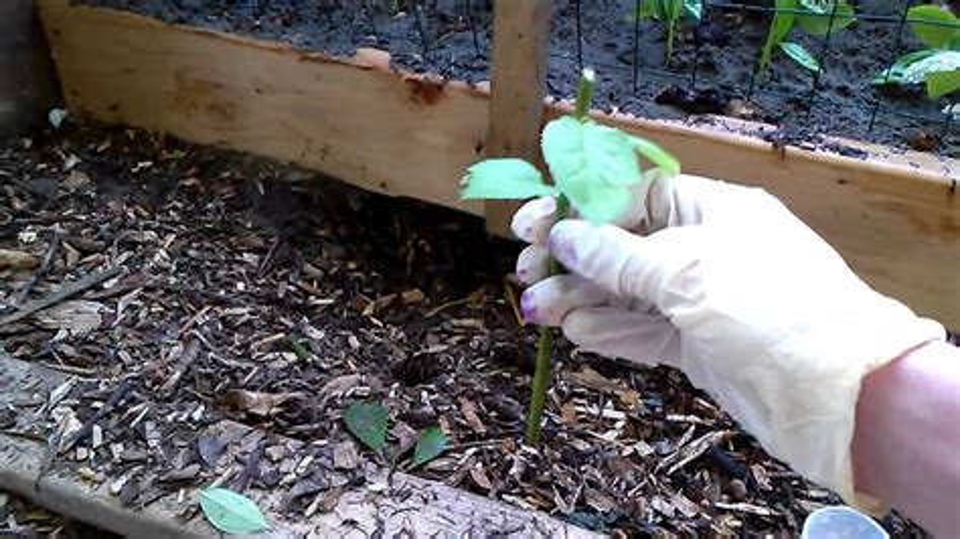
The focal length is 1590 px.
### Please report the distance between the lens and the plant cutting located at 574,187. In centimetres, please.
Roughly 62.4 cm.

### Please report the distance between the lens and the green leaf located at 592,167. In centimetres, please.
Roughly 63.3 cm.

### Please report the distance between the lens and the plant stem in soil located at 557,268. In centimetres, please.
Roughly 72.6 cm.

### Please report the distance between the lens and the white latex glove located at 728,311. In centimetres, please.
Roughly 64.7 cm.

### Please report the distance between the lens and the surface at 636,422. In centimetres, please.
Roughly 89.4 cm.

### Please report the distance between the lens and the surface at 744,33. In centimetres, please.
Roughly 107.7 cm.

